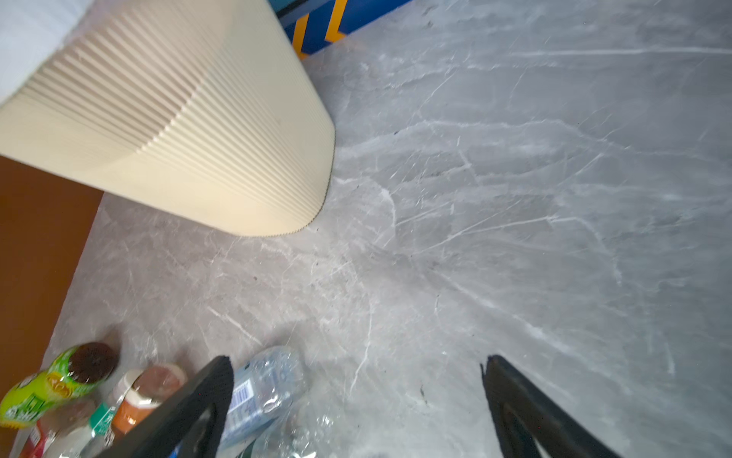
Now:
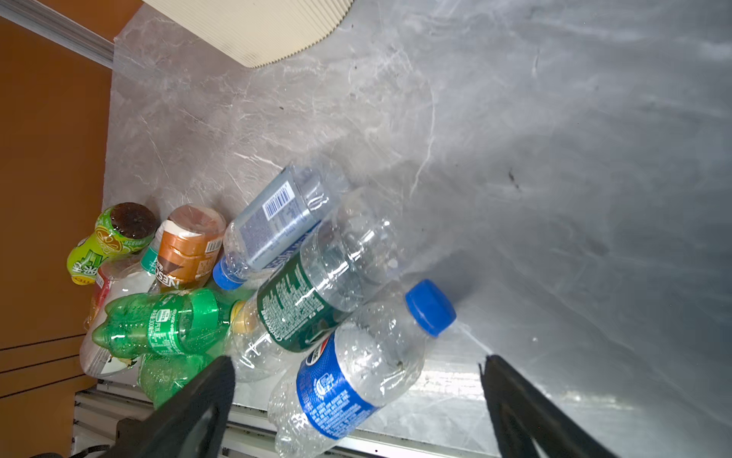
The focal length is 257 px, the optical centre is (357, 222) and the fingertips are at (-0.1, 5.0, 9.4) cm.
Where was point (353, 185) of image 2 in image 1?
[306, 370]
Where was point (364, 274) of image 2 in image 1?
out of view
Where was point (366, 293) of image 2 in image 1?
out of view
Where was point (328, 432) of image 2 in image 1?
out of view
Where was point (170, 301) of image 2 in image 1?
out of view
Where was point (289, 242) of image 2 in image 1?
[242, 437]
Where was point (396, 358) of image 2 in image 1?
out of view
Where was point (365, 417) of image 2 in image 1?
out of view
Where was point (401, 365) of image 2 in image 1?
out of view
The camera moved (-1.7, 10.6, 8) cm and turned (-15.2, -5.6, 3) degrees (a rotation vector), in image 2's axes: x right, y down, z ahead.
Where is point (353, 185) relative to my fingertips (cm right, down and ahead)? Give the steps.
Same point in image 1: (306, 370)
Lens distortion: small, but non-square pixels can throw off triangulation
Depth by eye ~ 24.0 cm
Right of the camera ~ -0.3 cm
Down from the camera ~ -3.2 cm
Offset = (right, down, depth) - fingertips = (-0.3, -3.2, 24.0) - (-0.1, 5.0, 9.4) = (-0.2, -8.2, 14.6) cm
Would closing now pinch that exact spot? no
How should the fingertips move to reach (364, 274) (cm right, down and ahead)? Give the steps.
Same point in image 1: out of view, so can't triangulate
Depth by eye ~ 17.1 cm
Right of the camera ~ 0.4 cm
Down from the camera ~ 3.3 cm
Offset = (right, down, depth) - fingertips = (0.4, 3.3, 17.1) - (-0.1, 5.0, 9.4) = (0.5, -1.7, 7.7) cm
Would closing now pinch that exact spot? no
